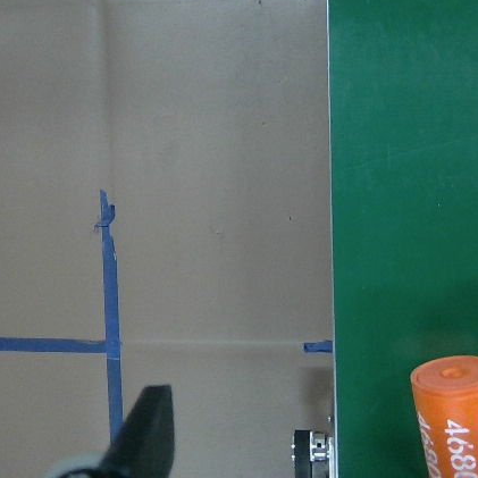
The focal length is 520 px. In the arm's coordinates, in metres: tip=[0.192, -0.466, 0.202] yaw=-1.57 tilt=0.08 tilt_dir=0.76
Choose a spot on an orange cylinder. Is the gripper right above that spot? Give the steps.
Orange cylinder: pixel (452, 387)
Where the gripper would land: (328, 303)
Offset right in the picture ≈ 0.055 m
Offset up in the picture ≈ -0.028 m
Picture right, in the arm's axes = (cos(yaw), sin(yaw)) = (cos(-1.57), sin(-1.57)) = (0.001, -1.000)
Picture up, in the arm's axes = (-sin(yaw), cos(yaw)) = (1.000, 0.001)
Move = offset right · picture right + offset up · picture up = 0.055 · (0.001, -1.000) + (-0.028) · (1.000, 0.001) = (-0.028, -0.055) m
Target = tip + move = (0.192, -0.466) + (-0.028, -0.055) = (0.164, -0.521) m
Length of the move = √((-0.028)² + (-0.055)²) = 0.062 m
Lined up (within 0.02 m)? 0.062 ≥ 0.02, so no
